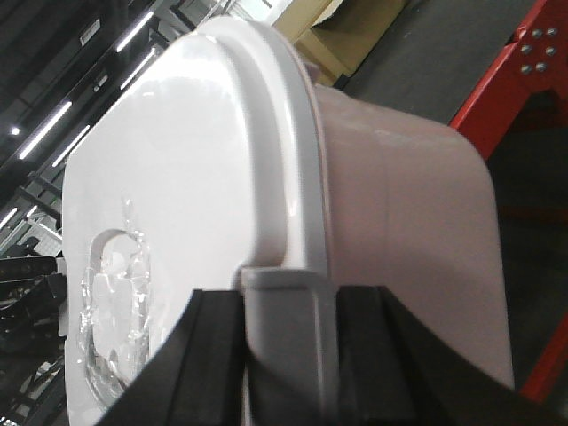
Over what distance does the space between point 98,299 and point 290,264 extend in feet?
0.443

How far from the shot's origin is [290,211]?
0.397ft

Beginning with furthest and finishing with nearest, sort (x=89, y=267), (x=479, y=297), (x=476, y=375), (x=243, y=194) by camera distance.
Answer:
(x=89, y=267), (x=479, y=297), (x=243, y=194), (x=476, y=375)

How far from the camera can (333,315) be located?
0.340 feet

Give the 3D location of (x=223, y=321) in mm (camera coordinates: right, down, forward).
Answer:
(-13, 26, 93)

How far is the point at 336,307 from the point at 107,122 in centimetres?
16.0

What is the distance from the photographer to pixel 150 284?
0.566 ft

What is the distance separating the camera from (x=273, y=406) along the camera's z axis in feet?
0.332

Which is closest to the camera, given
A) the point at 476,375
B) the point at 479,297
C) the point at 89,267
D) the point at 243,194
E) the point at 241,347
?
the point at 476,375

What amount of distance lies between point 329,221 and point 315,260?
1.2 centimetres

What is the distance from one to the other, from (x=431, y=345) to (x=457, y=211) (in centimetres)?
8.5

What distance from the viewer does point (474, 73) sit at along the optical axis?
86.9 centimetres

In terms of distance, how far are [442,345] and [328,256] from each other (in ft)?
0.137

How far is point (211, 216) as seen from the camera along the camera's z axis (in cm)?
14.0

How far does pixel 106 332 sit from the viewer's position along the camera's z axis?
0.667 ft

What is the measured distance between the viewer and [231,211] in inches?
5.15

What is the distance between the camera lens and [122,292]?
0.190 m

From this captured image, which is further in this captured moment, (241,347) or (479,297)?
(479,297)

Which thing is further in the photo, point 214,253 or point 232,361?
point 214,253

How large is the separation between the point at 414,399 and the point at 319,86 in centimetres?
9.7

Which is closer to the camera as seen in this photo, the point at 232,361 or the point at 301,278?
the point at 232,361

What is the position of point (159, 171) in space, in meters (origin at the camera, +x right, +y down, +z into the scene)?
(-0.047, -0.010, 0.169)

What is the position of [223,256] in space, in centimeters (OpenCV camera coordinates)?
(-1.8, 1.8, 13.3)
